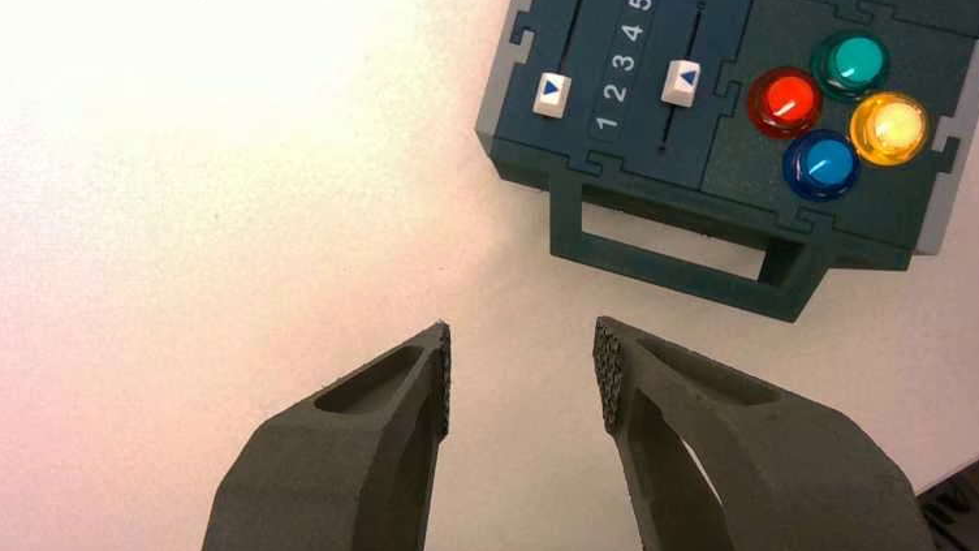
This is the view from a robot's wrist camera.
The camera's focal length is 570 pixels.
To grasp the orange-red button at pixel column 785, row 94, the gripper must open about 3.0 centimeters.
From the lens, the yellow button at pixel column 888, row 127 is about 24.4 centimeters away.
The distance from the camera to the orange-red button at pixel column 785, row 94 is 24.8 centimeters.
